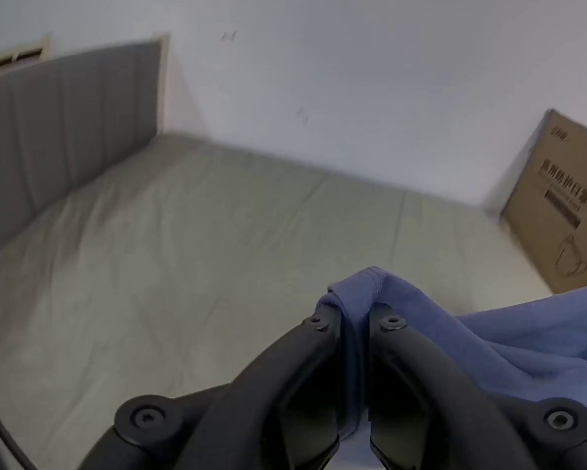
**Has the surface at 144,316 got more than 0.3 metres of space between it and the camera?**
Yep.

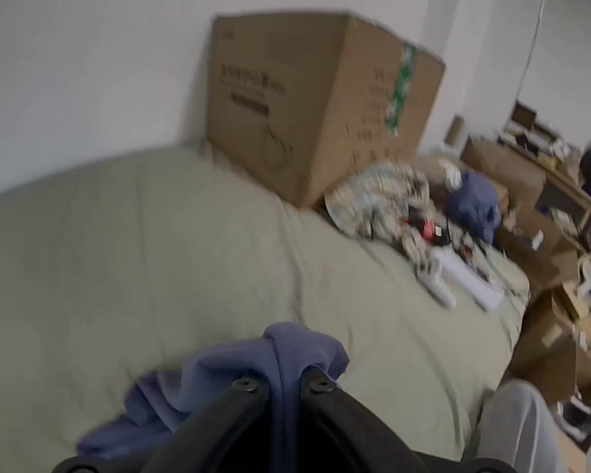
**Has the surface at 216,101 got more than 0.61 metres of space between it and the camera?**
Yep.

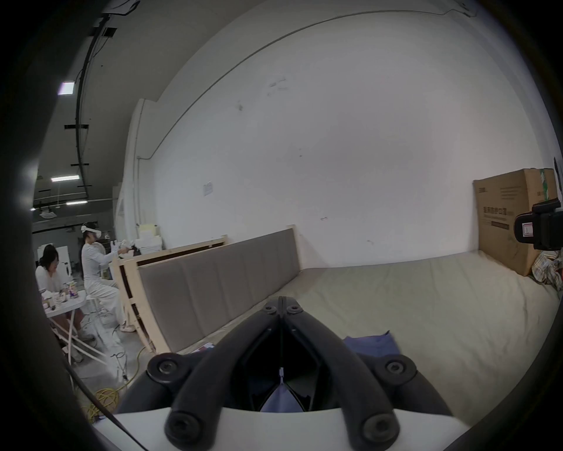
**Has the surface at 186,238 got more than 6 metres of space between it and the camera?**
Nope.

